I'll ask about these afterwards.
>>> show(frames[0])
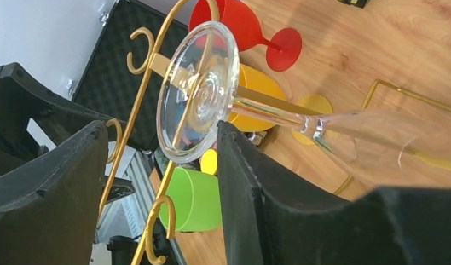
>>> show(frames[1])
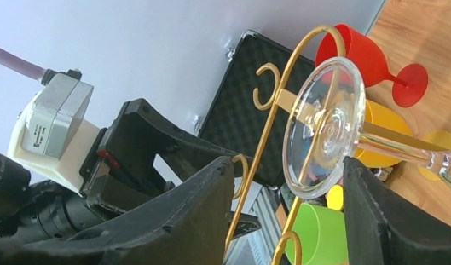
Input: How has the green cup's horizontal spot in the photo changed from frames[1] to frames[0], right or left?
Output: left
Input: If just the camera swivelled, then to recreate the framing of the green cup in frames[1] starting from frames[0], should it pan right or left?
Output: left
